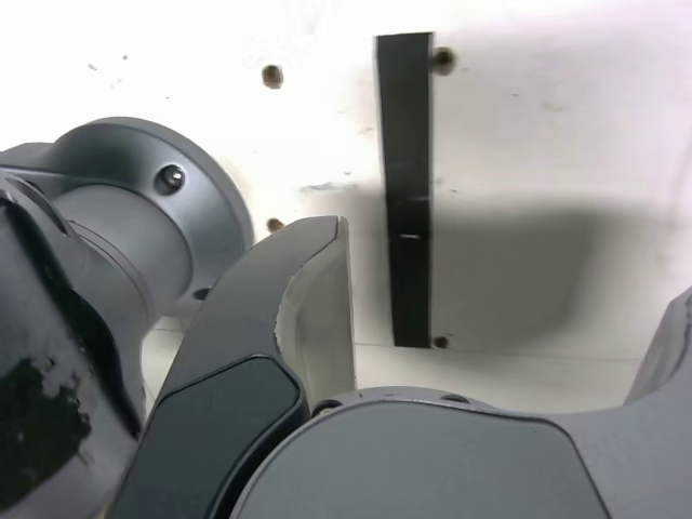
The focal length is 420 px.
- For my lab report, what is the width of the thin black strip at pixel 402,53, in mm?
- roughly 18mm
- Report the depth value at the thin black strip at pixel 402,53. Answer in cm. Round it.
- roughly 15cm
